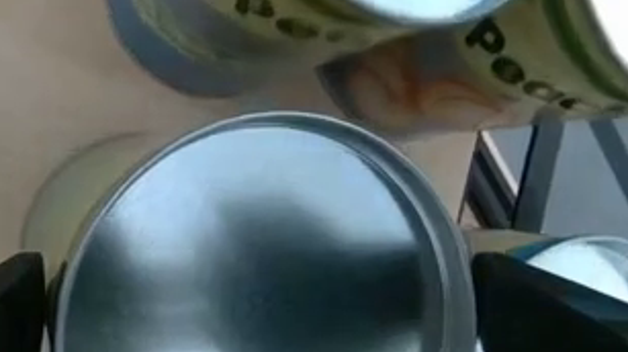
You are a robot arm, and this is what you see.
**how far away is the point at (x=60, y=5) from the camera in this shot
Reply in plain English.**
The distance from the camera to the point at (x=60, y=5) is 176 millimeters.

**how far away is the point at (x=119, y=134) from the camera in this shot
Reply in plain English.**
The distance from the camera to the point at (x=119, y=134) is 183 millimeters.

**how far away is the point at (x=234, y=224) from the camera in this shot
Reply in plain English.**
The distance from the camera to the point at (x=234, y=224) is 116 millimeters.

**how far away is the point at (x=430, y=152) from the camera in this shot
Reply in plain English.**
The distance from the camera to the point at (x=430, y=152) is 239 millimeters.

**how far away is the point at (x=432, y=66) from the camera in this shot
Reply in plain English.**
The distance from the camera to the point at (x=432, y=66) is 176 millimeters.

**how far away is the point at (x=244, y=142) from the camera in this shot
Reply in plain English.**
The distance from the camera to the point at (x=244, y=142) is 118 millimeters.

